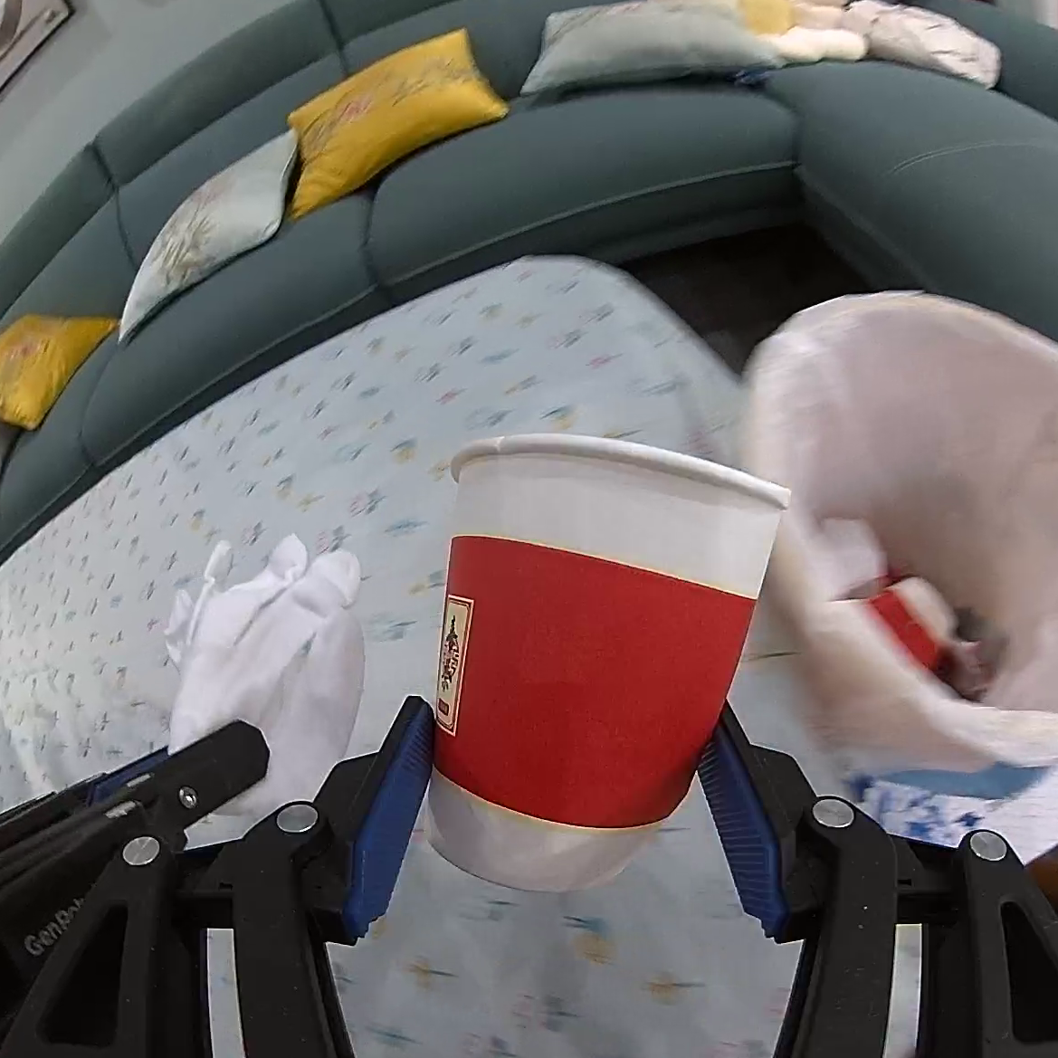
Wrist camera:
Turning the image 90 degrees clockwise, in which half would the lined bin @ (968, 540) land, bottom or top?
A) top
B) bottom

B) bottom

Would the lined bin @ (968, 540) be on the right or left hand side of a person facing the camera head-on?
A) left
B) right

A) left

